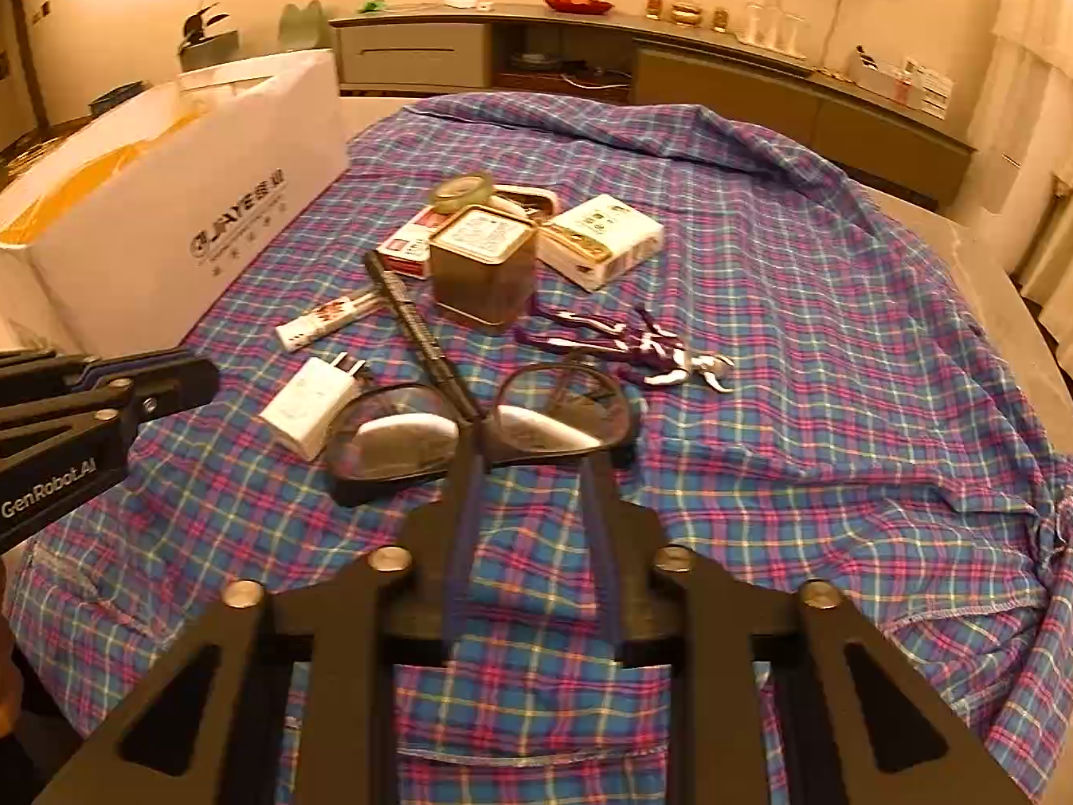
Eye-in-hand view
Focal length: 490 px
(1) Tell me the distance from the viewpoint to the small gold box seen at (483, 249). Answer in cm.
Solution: 25.4 centimetres
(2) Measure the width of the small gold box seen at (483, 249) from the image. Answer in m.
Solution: 0.058 metres
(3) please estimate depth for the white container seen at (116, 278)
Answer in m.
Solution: 0.203 metres
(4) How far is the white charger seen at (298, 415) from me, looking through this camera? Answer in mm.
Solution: 210 millimetres
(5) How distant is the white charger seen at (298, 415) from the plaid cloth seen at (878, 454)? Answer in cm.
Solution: 30.5 centimetres
